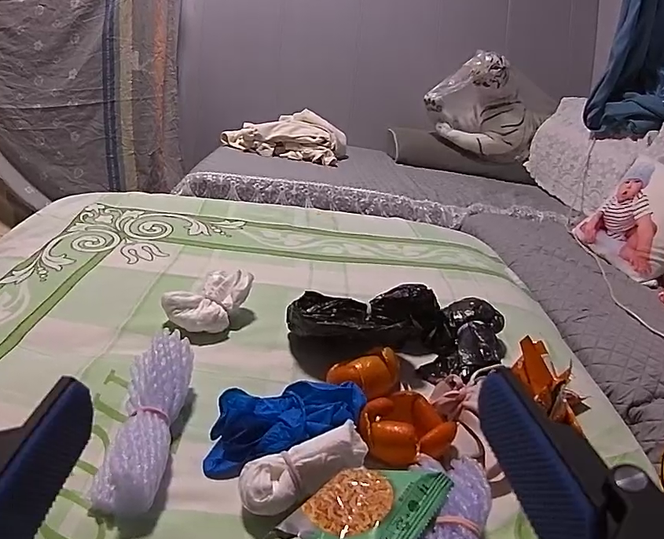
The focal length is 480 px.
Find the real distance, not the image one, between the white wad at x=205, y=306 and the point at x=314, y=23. 215.5 centimeters or so.
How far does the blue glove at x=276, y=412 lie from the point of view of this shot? The camera is 32.1 centimeters from the blue glove at x=276, y=412.
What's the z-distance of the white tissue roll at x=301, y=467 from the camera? About 26.2 centimeters.
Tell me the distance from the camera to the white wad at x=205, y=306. It's roughly 45.0 centimeters from the lens.
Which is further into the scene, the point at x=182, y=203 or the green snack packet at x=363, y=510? The more distant is the point at x=182, y=203.
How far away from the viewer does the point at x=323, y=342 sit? It's roughly 46.1 centimeters from the lens.
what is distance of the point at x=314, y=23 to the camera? The point at x=314, y=23 sits about 219.6 centimeters away.
